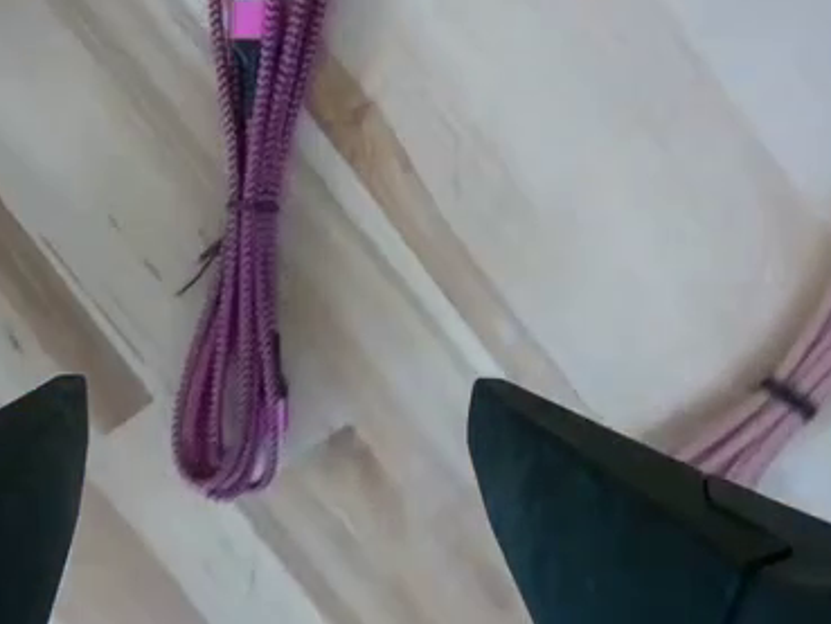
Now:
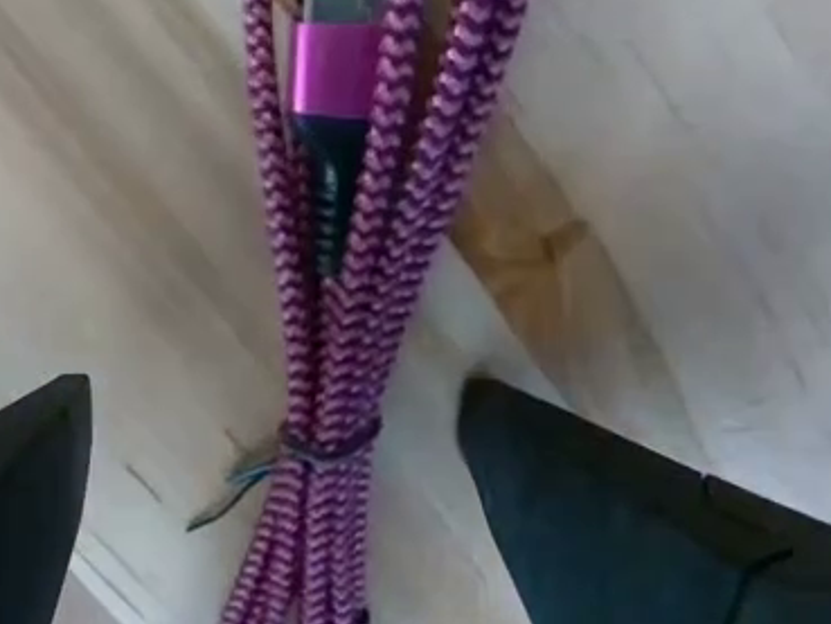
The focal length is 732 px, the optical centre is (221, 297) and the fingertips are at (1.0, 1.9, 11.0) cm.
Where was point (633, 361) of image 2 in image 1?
[403, 174]
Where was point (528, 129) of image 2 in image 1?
[339, 56]
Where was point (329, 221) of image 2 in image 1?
[247, 89]
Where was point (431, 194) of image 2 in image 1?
[292, 78]
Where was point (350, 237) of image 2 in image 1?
[255, 98]
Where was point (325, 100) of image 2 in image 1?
[246, 35]
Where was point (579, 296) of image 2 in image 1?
[373, 140]
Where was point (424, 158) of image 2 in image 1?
[289, 58]
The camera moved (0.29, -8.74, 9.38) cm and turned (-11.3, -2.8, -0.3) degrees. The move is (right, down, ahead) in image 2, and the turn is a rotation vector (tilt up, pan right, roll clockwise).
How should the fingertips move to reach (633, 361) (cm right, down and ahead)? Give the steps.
Match in image 1: (403, 174)
Lens distortion: small
Corrected for the turn = (403, 174) rotated by (11.3, 2.8, 0.3) degrees = (454, 17)
Parallax in y = 17 - 361 = -344 px
Pixels from centre = 17 - 297 = -280 px
Depth = (focal length * move down - pixels from centre * move ahead) / parallax = (732 * (-8.74) - (-280) * 9.38) / (-344) = (-6397.68 - (-2626.4)) / (-344) = -3771.28 / (-344) = 11.0 cm
Right of the camera = (x - centre x) * depth / focal length = (633 - 221) * 11.0 / 732 = 6.2 cm
Down from the camera = (y - centre y) * depth / focal length = (361 - 297) * 11.0 / 732 = 1.0 cm
From the fingertips = (right, down, depth) - fingertips = (6.2, 1.0, 11.0) - (1.0, 1.9, 11.0) = (5.2, -0.9, 0.0) cm
Between the fingers? no
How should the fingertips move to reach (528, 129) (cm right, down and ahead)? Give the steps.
Match in image 1: (339, 56)
Lens distortion: small
Corrected for the turn = (339, 56) rotated by (11.3, 2.8, 0.3) degrees = (391, -120)
Parallax in y = -120 - 129 = -249 px
Pixels from centre = -120 - 297 = -417 px
Depth = (focal length * move down - pixels from centre * move ahead) / parallax = (732 * (-8.74) - (-417) * 9.38) / (-249) = (-6397.68 - (-3911.46)) / (-249) = -2486.22 / (-249) = 10.0 cm
Right of the camera = (x - centre x) * depth / focal length = (528 - 221) * 10.0 / 732 = 4.2 cm
Down from the camera = (y - centre y) * depth / focal length = (129 - 297) * 10.0 / 732 = -2.3 cm
From the fingertips = (right, down, depth) - fingertips = (4.2, -2.3, 10.0) - (1.0, 1.9, 11.0) = (3.2, -4.2, -1.0) cm
Between the fingers? no
